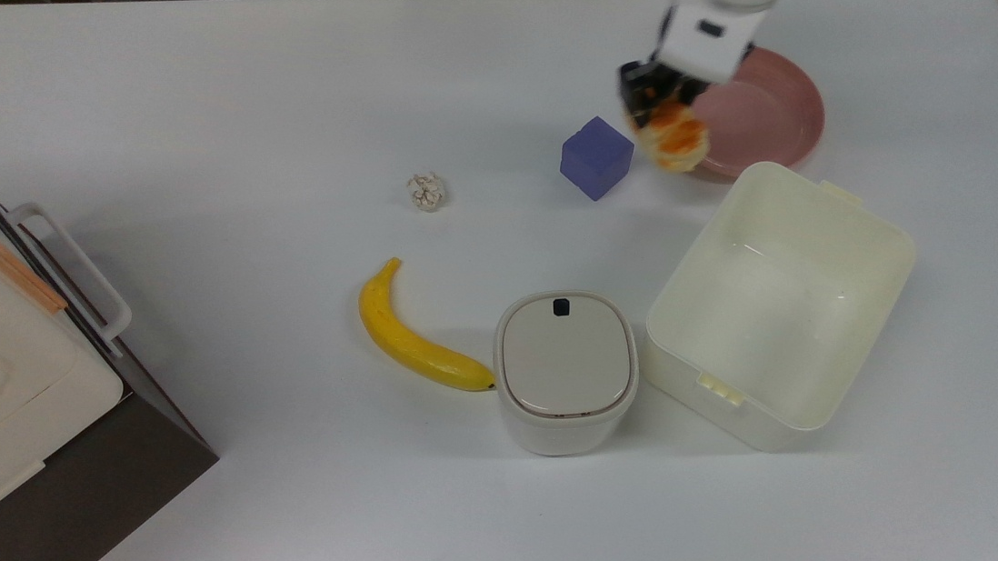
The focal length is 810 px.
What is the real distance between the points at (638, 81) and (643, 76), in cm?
1.0
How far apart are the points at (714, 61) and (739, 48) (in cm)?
2.3
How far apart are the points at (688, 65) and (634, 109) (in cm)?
14.9
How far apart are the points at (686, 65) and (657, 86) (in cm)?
14.1
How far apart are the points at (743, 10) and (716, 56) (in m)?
0.043
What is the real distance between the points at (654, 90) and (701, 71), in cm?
13.8
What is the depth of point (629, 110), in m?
0.801
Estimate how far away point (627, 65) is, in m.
0.758
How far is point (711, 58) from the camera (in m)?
0.647
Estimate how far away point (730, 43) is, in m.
0.648
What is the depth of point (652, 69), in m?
0.759
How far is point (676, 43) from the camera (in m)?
0.647
